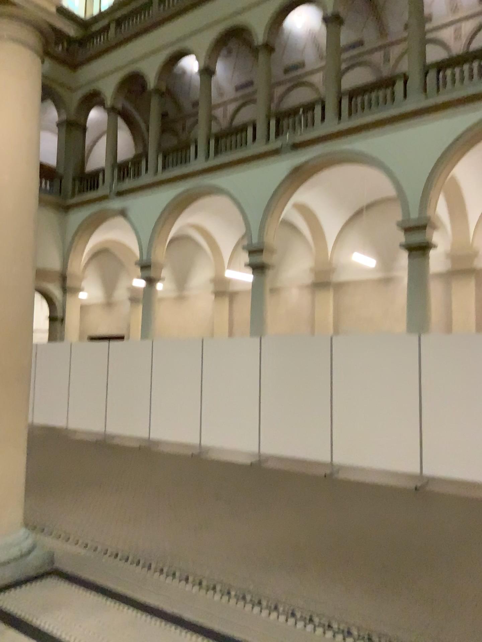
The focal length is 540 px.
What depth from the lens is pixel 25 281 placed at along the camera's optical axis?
3990mm

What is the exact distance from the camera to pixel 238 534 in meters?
4.44

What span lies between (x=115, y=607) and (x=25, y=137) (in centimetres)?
338

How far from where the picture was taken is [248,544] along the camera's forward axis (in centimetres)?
427

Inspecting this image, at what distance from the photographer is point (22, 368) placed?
3.96 metres

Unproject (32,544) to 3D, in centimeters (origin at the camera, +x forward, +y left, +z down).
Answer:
(381, 148, 160)

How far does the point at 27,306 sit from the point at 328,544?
2.96 m

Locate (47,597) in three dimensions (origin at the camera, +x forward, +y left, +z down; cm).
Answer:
(347, 126, 180)

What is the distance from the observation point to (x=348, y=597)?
11.8 feet

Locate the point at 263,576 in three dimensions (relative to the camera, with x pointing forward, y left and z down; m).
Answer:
(3.82, -0.15, 1.83)

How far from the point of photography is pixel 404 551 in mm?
4082

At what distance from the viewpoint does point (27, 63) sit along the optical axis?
4.14 m

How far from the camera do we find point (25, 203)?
4.04 m

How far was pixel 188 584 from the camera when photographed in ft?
12.2
